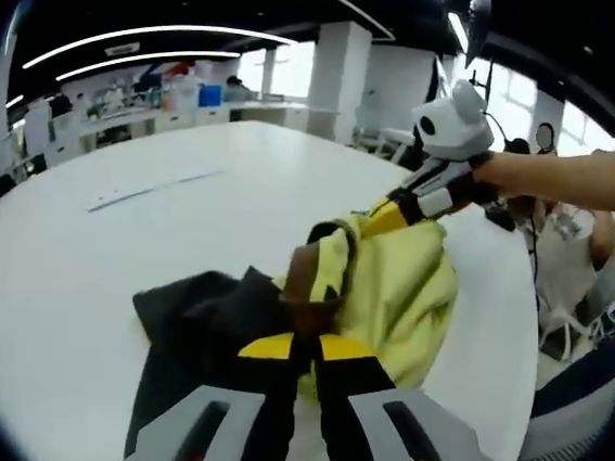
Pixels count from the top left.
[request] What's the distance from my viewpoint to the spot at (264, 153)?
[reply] That's 21.3 inches.
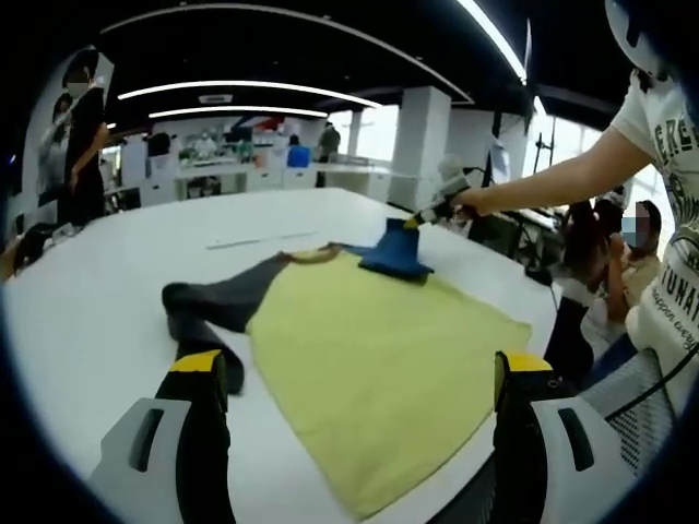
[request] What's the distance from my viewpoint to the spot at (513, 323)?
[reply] That's 12.7 inches.
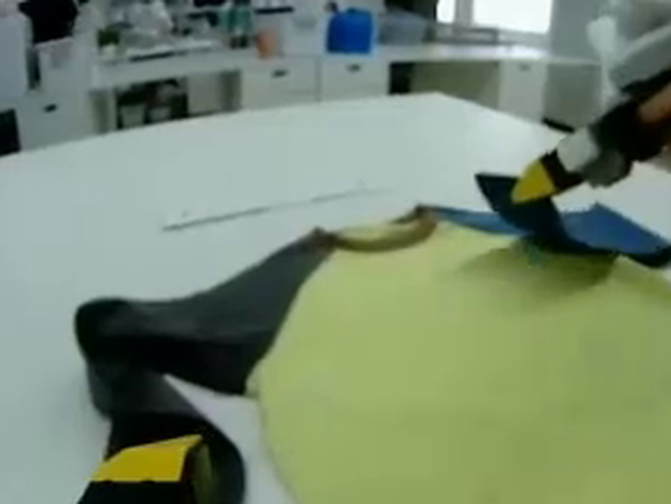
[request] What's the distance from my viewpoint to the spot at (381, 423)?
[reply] That's 10.6 inches.
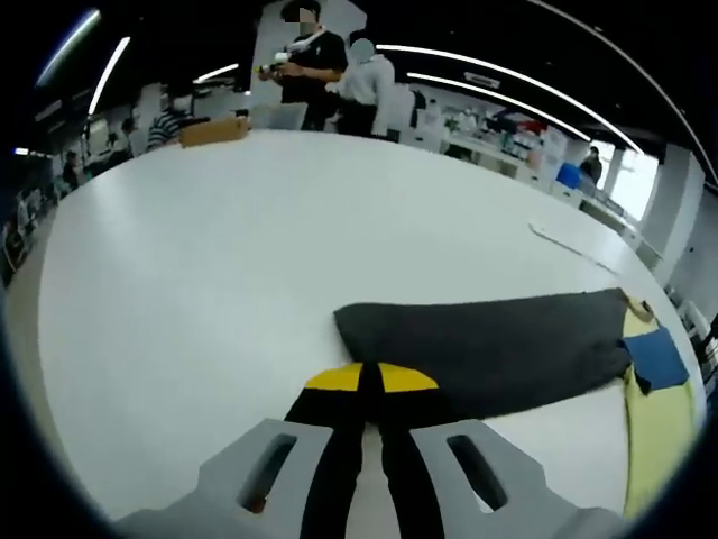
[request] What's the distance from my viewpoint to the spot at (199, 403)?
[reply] That's 3.7 inches.
